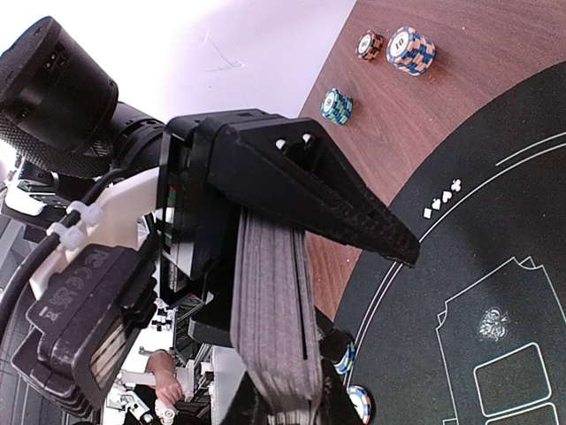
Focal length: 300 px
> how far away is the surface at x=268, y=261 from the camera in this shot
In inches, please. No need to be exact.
3
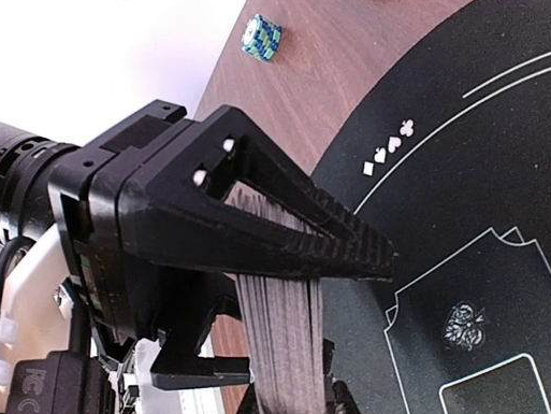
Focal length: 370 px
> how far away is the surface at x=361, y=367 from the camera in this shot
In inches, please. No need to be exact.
7
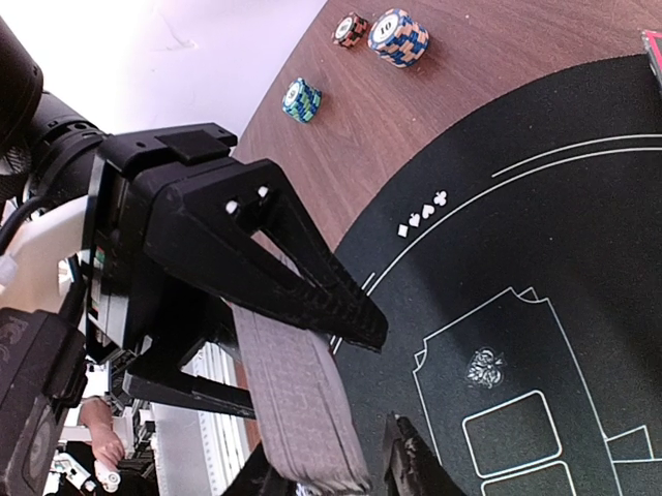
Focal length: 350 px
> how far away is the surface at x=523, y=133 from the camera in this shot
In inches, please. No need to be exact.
6
